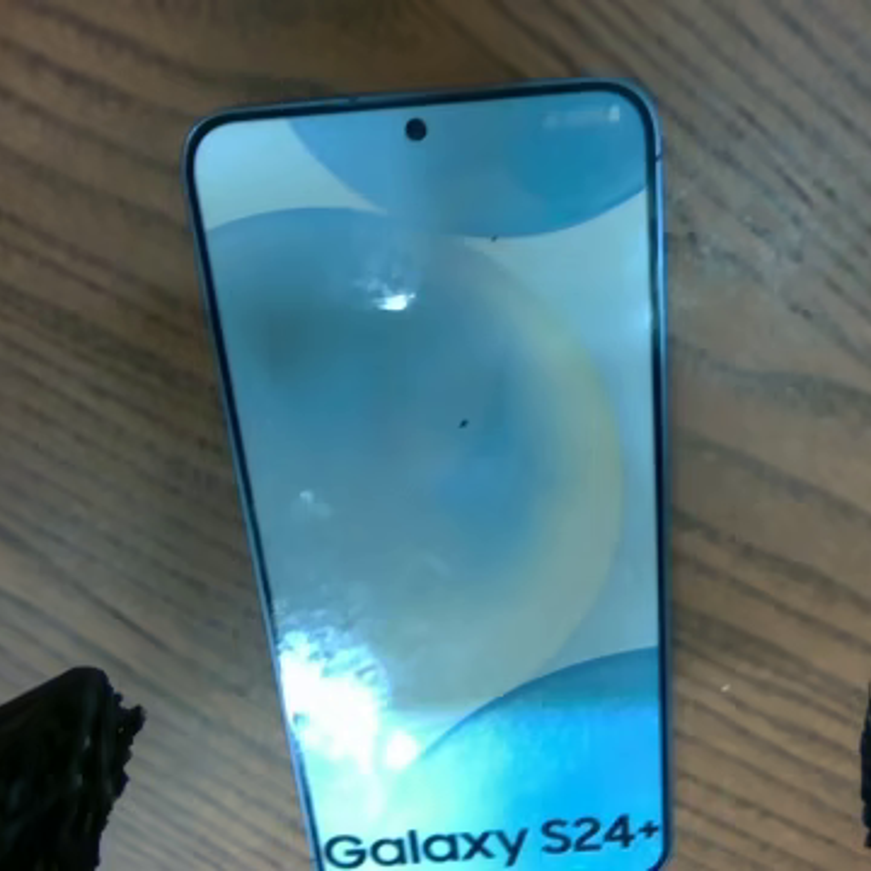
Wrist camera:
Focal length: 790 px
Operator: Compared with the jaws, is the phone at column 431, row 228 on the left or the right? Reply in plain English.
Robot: To line up with the phone at column 431, row 228, the gripper must shift left.
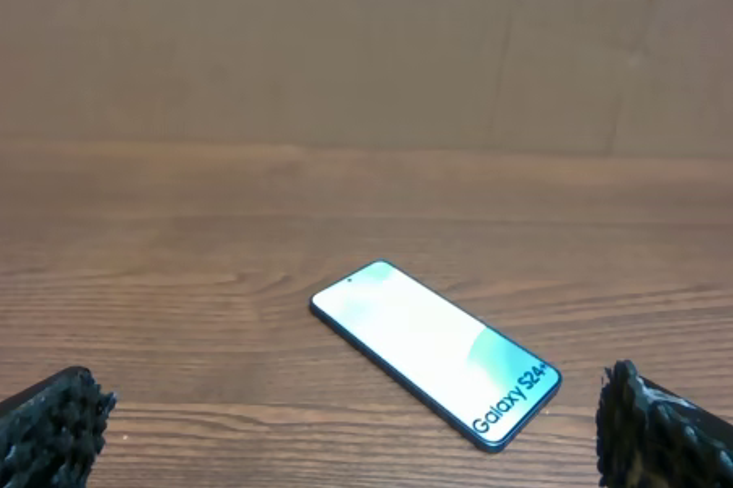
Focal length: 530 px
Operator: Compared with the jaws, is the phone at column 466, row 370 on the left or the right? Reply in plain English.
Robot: To line up with the phone at column 466, row 370, the gripper must shift right.
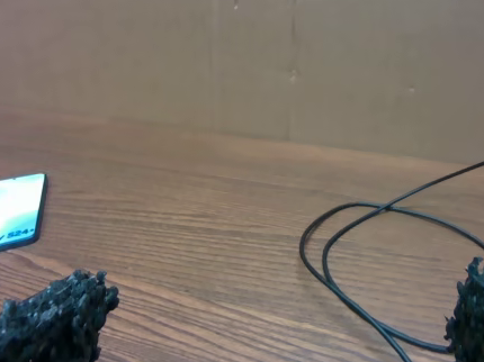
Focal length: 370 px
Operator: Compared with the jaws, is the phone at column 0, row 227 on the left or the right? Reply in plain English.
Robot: To line up with the phone at column 0, row 227, the gripper must shift left.
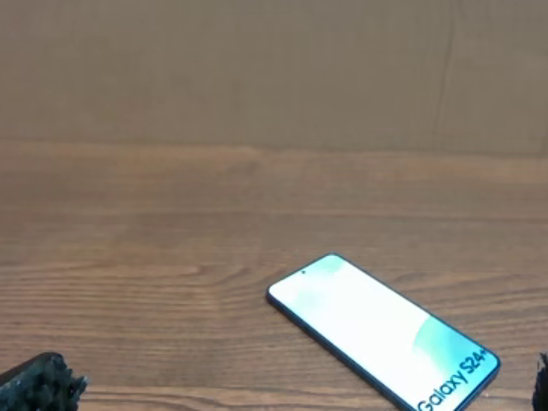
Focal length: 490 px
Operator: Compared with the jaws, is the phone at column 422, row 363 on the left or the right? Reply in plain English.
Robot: To line up with the phone at column 422, row 363, the gripper must shift right.
